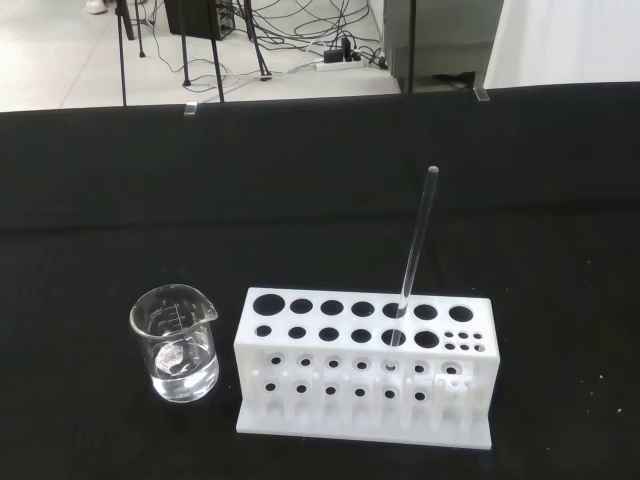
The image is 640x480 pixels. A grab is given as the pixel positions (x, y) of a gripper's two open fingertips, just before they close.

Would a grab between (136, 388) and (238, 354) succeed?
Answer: No

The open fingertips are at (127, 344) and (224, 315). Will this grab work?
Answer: Yes

